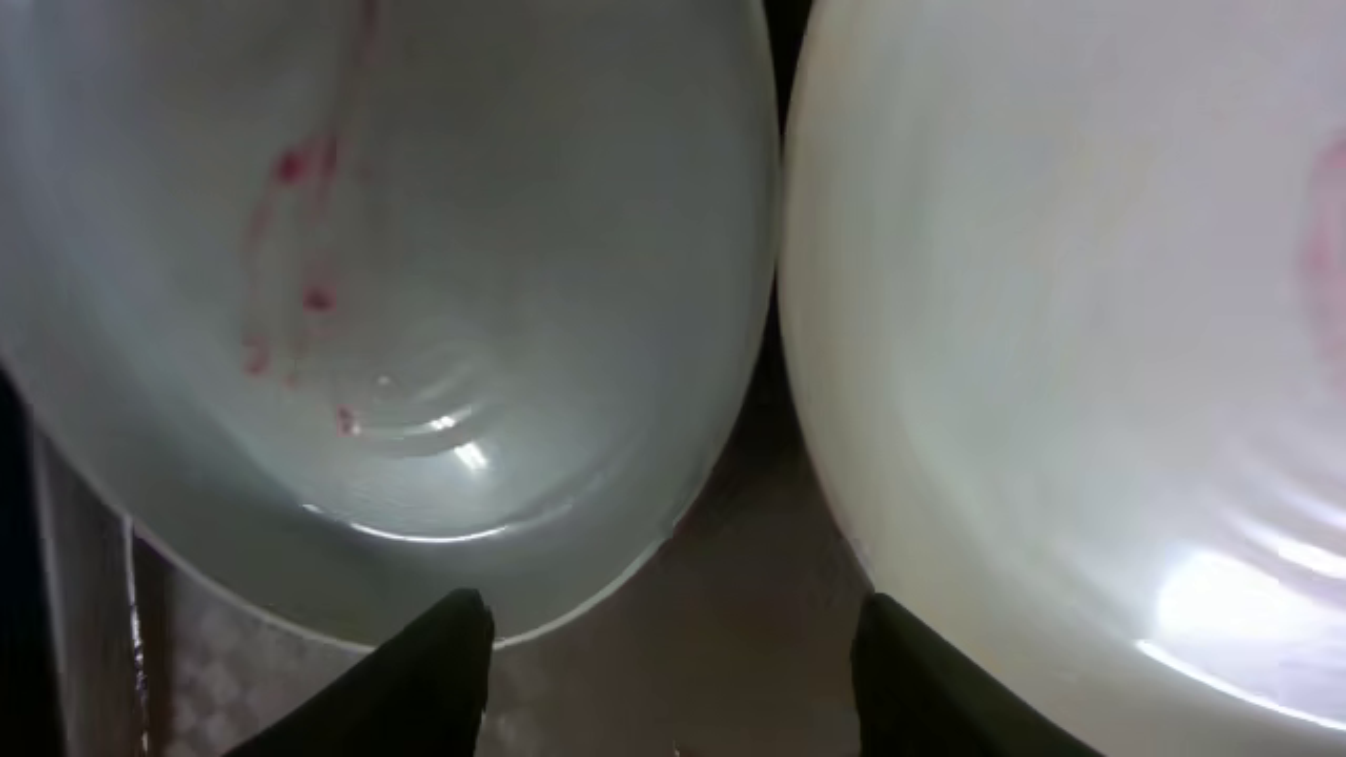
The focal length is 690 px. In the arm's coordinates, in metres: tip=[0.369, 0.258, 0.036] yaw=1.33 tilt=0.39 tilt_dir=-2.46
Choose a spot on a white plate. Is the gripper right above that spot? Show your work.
White plate: pixel (1073, 335)
Going straight down, the gripper lands at: (737, 510)
Offset right in the image ≈ 0.054 m
Offset up in the image ≈ 0.038 m
Image right, in the arm's axes = (cos(yaw), sin(yaw)) = (cos(1.33), sin(1.33)) = (0.238, 0.971)
Image up, in the arm's axes = (-sin(yaw), cos(yaw)) = (-0.971, 0.238)
Move = offset right · image right + offset up · image up = 0.054 · (0.238, 0.971) + 0.038 · (-0.971, 0.238) = (-0.024, 0.061) m
Target = tip + move = (0.369, 0.258) + (-0.024, 0.061) = (0.345, 0.319) m
Length of the move = √((-0.024)² + 0.061²) = 0.066 m
Lined up (within 0.02 m)? 0.066 ≥ 0.02, so no
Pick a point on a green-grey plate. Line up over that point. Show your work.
Green-grey plate: pixel (421, 274)
Going straight down, the gripper lands at: (737, 510)
Offset right in the image ≈ -0.066 m
Offset up in the image ≈ 0.046 m
Image right, in the arm's axes = (cos(yaw), sin(yaw)) = (cos(1.33), sin(1.33)) = (0.238, 0.971)
Image up, in the arm's axes = (-sin(yaw), cos(yaw)) = (-0.971, 0.238)
Move = offset right · image right + offset up · image up = -0.066 · (0.238, 0.971) + 0.046 · (-0.971, 0.238) = (-0.060, -0.053) m
Target = tip + move = (0.369, 0.258) + (-0.060, -0.053) = (0.309, 0.205) m
Length of the move = √((-0.060)² + (-0.053)²) = 0.080 m
Already lined up (within 0.02 m)? 0.080 ≥ 0.02, so no
